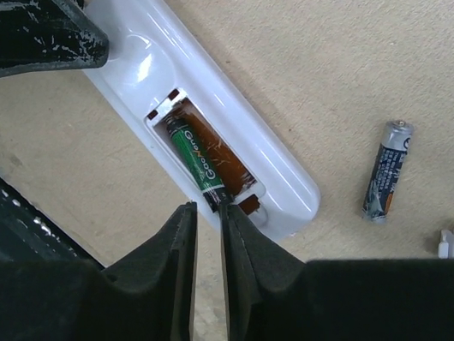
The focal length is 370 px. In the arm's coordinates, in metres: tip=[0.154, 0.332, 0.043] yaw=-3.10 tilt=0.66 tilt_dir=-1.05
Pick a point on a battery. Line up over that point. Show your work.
Battery: at (397, 128)
Going straight down, the gripper lands at: (214, 200)
Error right in the picture ≈ 0.068 m
Error up in the picture ≈ 0.031 m
Picture right, in the arm's axes = (cos(yaw), sin(yaw)) = (cos(-3.10), sin(-3.10)) = (-0.999, -0.042)
Picture up, in the arm's axes = (-sin(yaw), cos(yaw)) = (0.042, -0.999)
Move = error right × picture right + error up × picture up = 0.068 × (-0.999, -0.042) + 0.031 × (0.042, -0.999) = (-0.067, -0.034) m
Goal = tip + move = (0.154, 0.332) + (-0.067, -0.034) = (0.087, 0.298) m
Length of the move = √((-0.067)² + (-0.034)²) = 0.075 m
Already lined up (within 0.02 m)? 0.075 ≥ 0.02, so no
